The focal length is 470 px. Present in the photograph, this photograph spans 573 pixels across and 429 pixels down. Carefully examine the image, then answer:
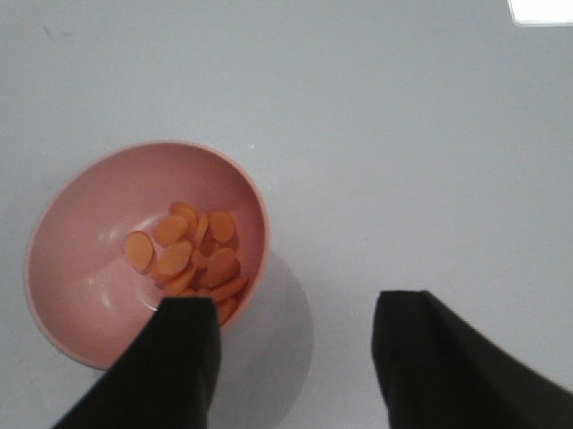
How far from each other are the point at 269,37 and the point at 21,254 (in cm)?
25.5

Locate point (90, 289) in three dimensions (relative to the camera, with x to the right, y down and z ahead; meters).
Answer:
(-0.120, 0.046, 0.291)

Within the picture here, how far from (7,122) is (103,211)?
0.150 meters

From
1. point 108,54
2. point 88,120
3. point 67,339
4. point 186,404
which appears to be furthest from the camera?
point 108,54

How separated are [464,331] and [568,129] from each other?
1.028ft

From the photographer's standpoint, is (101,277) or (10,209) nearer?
(101,277)

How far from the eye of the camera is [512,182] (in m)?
0.327

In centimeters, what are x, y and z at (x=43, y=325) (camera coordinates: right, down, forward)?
(-12.5, 5.7, 24.4)

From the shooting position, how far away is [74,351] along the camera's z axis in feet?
0.787

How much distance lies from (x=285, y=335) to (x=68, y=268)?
0.136 meters

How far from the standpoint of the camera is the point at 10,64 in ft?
1.320

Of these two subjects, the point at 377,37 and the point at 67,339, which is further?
the point at 377,37

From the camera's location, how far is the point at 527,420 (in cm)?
6.5

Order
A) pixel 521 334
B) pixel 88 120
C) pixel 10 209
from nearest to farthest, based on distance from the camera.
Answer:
pixel 521 334 → pixel 10 209 → pixel 88 120

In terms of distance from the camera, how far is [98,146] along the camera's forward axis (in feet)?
1.180

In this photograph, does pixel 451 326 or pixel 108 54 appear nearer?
pixel 451 326

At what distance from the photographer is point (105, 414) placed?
7.3cm

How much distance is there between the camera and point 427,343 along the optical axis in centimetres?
9.3

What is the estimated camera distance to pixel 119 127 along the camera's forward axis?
1.200 feet

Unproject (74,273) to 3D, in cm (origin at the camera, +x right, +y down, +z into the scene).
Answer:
(-12.8, 3.5, 28.5)

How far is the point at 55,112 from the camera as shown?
376 millimetres

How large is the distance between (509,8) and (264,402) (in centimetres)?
36.5

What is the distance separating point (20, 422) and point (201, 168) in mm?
184
